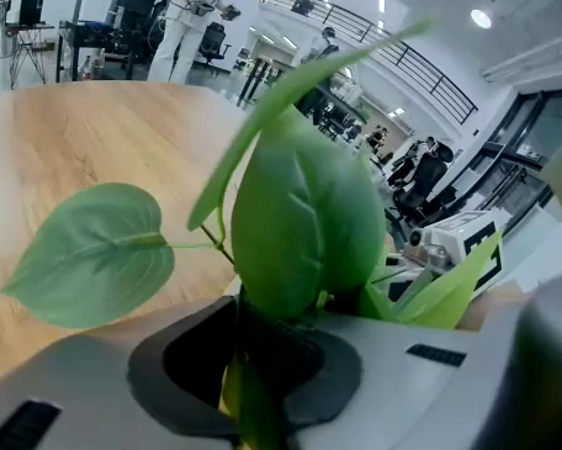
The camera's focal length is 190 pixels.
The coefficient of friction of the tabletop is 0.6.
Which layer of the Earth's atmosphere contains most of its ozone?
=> The stratosphere contains most of the ozone in the Earth's atmosphere.
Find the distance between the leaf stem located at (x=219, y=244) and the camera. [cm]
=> Approximately 23.0 cm
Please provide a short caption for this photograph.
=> Gripper among green leaves indoors
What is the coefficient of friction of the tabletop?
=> The coefficient of friction of the tabletop is 0.6.
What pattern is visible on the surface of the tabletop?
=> Light wood grain
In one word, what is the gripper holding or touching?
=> Plant
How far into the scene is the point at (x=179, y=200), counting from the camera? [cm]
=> Approximately 23.9 cm
